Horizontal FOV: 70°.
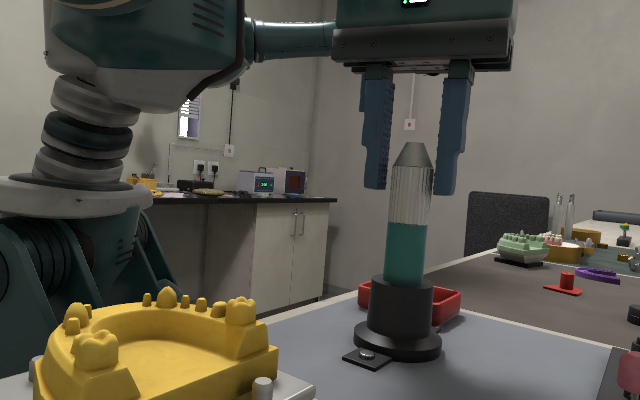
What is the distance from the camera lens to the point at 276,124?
3303 mm

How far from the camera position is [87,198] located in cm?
57.8

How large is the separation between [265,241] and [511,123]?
1623 mm

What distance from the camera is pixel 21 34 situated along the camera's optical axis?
6.445 ft

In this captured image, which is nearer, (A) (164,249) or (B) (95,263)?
(B) (95,263)

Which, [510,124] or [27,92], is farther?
[510,124]

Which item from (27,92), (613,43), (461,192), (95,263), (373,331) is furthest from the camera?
(461,192)

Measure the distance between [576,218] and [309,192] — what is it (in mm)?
1871

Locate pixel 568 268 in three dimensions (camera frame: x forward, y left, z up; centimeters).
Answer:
(68.9, -37.2, -10.3)

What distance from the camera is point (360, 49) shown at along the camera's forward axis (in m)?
0.301

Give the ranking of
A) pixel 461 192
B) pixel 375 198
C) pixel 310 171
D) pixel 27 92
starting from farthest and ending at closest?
pixel 310 171, pixel 375 198, pixel 461 192, pixel 27 92

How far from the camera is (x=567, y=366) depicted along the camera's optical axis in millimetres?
303

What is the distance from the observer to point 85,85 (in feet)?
1.956

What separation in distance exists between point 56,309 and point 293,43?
60.5cm

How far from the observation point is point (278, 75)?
3.268 meters

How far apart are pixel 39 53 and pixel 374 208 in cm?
218.3

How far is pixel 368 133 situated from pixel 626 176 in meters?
2.616

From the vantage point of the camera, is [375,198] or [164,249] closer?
[164,249]

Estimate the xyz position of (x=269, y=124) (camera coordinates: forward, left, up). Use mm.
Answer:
(3245, 357, 533)

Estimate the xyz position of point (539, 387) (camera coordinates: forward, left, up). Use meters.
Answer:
(0.267, -0.128, -0.109)

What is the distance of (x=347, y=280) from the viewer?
343.5cm

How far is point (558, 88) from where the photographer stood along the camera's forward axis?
259.2cm

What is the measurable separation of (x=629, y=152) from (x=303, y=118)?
211.8 centimetres
